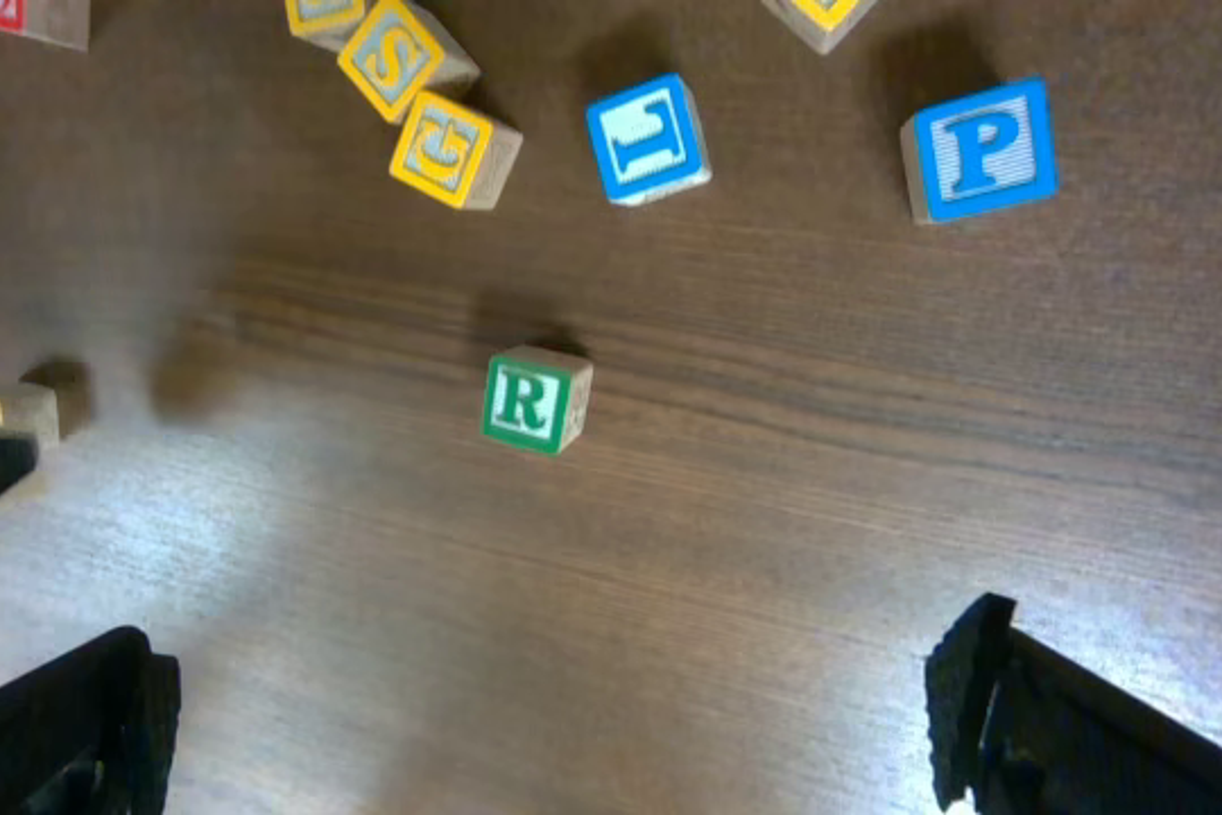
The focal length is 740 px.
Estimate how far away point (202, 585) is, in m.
0.374
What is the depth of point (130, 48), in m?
0.319
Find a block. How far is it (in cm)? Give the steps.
Position in the image: (980, 159)
Edge pixels: (969, 98), (992, 211)
Size in the image = sqrt((992 - 969)^2 + (211 - 98)^2) = 115 px
Physical size: about 3.1 cm
Depth = focal length * physical size / size in the image = 740 * 3.1 / 115 = 19.9 cm
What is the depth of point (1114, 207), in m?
0.213
